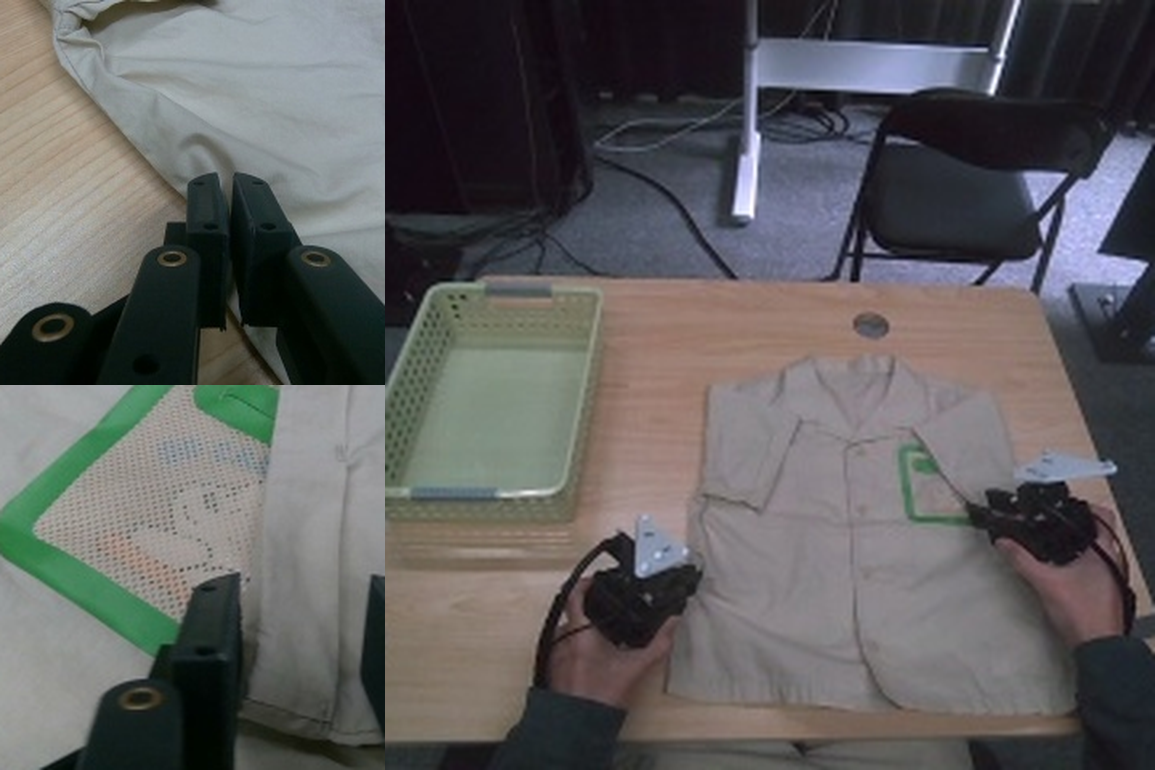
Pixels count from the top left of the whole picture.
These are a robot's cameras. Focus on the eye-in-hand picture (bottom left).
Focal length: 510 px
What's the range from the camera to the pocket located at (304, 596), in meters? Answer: Around 0.10 meters
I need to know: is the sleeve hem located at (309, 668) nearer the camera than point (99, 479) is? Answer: Yes
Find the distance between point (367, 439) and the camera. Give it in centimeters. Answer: Around 12 centimeters
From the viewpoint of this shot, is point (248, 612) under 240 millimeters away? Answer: Yes
